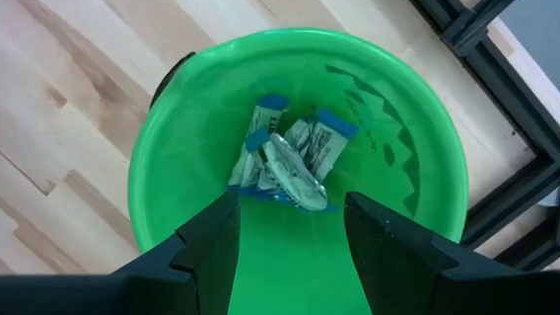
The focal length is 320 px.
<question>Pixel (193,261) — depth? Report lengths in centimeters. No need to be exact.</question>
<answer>6</answer>
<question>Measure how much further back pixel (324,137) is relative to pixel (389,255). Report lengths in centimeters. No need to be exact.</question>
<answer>18</answer>
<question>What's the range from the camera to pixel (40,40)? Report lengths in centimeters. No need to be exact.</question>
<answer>27</answer>
